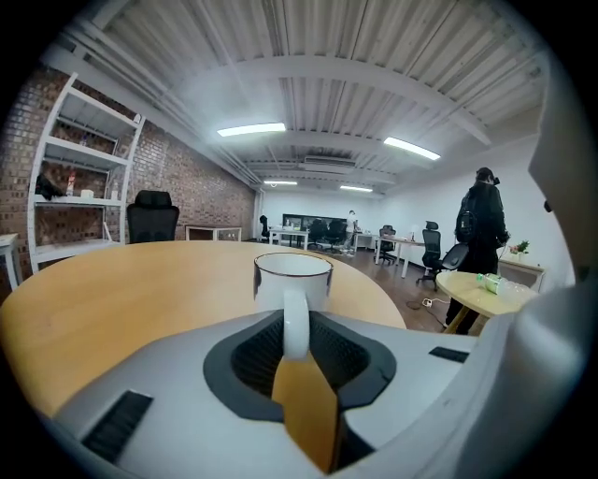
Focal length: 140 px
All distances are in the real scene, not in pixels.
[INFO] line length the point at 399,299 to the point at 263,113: 373 cm.
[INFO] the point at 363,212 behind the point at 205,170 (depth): 280 cm.
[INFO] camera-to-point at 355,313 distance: 20 cm.
